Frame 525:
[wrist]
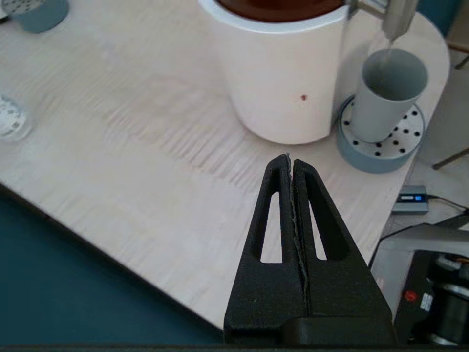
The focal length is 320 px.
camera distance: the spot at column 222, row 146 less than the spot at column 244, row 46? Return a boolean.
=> False
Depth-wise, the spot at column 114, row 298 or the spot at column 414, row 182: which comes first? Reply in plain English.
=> The nearer to the camera, of the spot at column 114, row 298 and the spot at column 414, row 182, is the spot at column 114, row 298.
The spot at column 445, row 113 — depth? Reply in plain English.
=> The estimated depth of the spot at column 445, row 113 from the camera is 1.243 m.
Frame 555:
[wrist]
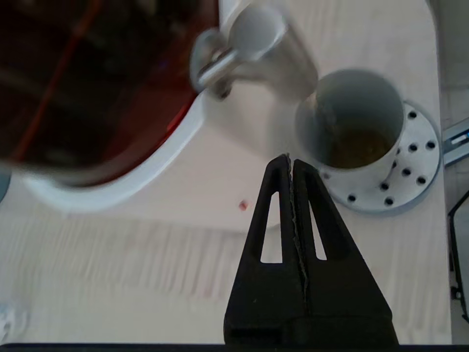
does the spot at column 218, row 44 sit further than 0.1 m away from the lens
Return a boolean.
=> True
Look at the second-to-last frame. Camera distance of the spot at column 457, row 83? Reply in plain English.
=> The camera sees the spot at column 457, row 83 at a depth of 1.283 m.
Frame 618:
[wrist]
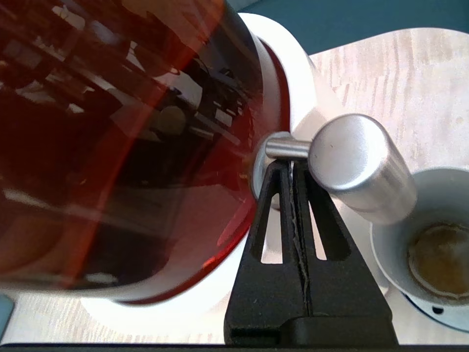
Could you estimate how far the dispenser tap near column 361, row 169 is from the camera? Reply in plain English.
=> Looking through the camera, the dispenser tap near column 361, row 169 is about 0.084 m away.
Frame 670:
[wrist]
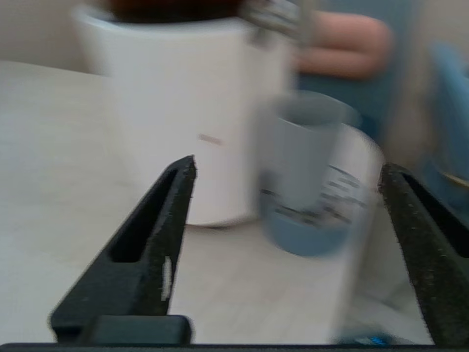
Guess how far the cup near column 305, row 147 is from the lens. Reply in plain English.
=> The cup near column 305, row 147 lies at roughly 0.292 m from the camera.
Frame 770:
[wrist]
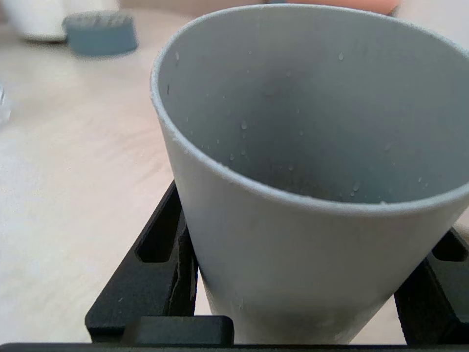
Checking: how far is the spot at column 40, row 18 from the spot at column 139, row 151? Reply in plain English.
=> The segment joining the spot at column 40, row 18 and the spot at column 139, row 151 has a length of 0.480 m.
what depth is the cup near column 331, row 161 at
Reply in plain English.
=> The depth at the cup near column 331, row 161 is 0.122 m.
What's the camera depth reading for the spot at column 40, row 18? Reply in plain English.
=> The spot at column 40, row 18 has a depth from the camera of 0.629 m.
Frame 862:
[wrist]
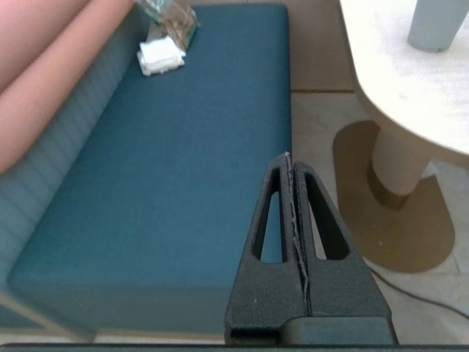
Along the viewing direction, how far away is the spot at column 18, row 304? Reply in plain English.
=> The camera sees the spot at column 18, row 304 at a depth of 0.612 m.
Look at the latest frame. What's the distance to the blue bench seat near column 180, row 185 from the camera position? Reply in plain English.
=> In camera coordinates, the blue bench seat near column 180, row 185 has a depth of 0.665 m.
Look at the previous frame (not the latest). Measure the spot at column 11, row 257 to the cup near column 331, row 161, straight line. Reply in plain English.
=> The distance of the spot at column 11, row 257 from the cup near column 331, row 161 is about 0.228 m.
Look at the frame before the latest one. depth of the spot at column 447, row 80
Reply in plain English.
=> By my estimate, the spot at column 447, row 80 is 0.081 m from the camera.
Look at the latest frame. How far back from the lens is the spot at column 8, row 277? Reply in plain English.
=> The distance from the camera to the spot at column 8, row 277 is 0.578 m.
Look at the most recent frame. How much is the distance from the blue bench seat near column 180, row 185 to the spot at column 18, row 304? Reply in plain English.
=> The distance from the blue bench seat near column 180, row 185 to the spot at column 18, row 304 is 0.363 m.
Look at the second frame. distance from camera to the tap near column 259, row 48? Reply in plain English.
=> In camera coordinates, the tap near column 259, row 48 has a depth of 0.124 m.
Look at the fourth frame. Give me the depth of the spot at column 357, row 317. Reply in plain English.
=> The depth at the spot at column 357, row 317 is 1.025 m.
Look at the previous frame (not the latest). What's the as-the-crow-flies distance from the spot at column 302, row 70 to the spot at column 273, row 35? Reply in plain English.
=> A string stretched from the spot at column 302, row 70 to the spot at column 273, row 35 would measure 0.016 m.
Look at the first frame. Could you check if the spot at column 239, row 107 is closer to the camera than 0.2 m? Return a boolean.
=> False
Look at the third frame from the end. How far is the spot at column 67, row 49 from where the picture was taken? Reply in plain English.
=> The camera is separated from the spot at column 67, row 49 by 1.280 m.
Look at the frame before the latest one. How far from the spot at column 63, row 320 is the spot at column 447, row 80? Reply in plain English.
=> Straight-line distance, the spot at column 447, row 80 to the spot at column 63, row 320: 0.220 m.
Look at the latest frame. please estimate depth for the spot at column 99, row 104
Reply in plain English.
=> The z-distance from the camera to the spot at column 99, row 104 is 0.850 m.
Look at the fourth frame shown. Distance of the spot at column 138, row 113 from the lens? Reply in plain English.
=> By my estimate, the spot at column 138, row 113 is 0.315 m from the camera.
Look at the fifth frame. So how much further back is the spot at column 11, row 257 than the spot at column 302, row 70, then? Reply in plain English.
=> The spot at column 11, row 257 is farther from the camera than the spot at column 302, row 70 by 0.119 m.
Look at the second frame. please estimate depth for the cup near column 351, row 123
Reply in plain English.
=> The z-distance from the camera to the cup near column 351, row 123 is 0.279 m.
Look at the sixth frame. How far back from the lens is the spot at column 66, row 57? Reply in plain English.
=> Looking through the camera, the spot at column 66, row 57 is about 0.673 m away.
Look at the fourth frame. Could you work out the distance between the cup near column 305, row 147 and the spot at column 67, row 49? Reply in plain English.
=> The spot at column 67, row 49 lies at a distance from the cup near column 305, row 147 of about 1.300 m.
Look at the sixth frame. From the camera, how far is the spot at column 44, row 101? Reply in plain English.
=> The depth of the spot at column 44, row 101 is 0.610 m.
